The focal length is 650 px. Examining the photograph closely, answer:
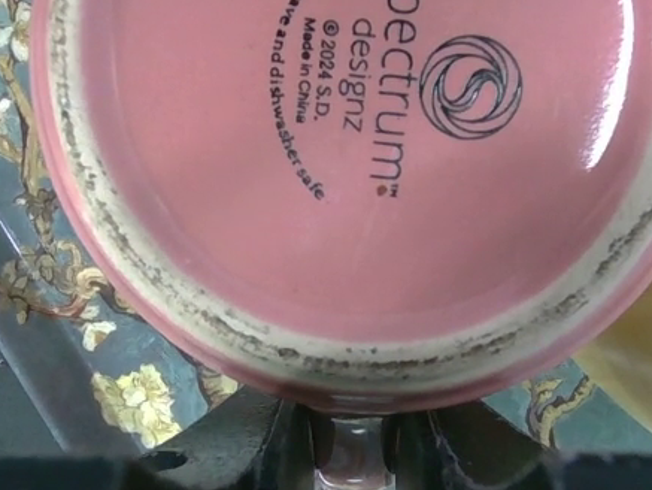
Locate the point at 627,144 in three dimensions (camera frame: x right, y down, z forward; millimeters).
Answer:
(34, -11, 70)

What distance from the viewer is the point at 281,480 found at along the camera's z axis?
0.238 feet

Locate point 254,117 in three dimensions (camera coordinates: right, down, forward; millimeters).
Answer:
(-8, -15, 75)

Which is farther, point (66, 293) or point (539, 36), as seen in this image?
point (66, 293)

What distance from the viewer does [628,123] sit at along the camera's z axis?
0.07m

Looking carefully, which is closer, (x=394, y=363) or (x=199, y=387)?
(x=394, y=363)

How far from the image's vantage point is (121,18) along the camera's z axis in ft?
0.24

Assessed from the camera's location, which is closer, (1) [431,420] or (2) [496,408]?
(1) [431,420]

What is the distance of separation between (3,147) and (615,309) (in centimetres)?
19.1

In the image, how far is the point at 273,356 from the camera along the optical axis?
7.8 centimetres

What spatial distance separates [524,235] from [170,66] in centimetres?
4.5

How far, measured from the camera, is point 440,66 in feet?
0.24

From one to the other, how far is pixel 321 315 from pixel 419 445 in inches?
0.87

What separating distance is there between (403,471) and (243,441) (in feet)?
0.10

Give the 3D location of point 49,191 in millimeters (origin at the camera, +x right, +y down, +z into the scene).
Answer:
(-85, -16, 205)

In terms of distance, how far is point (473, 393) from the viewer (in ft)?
0.26

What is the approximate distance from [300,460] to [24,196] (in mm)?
152

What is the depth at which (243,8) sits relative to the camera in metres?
0.07

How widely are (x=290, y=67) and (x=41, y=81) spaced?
0.03 metres

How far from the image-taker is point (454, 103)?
7.2 cm

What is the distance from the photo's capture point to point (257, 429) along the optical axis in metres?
0.09
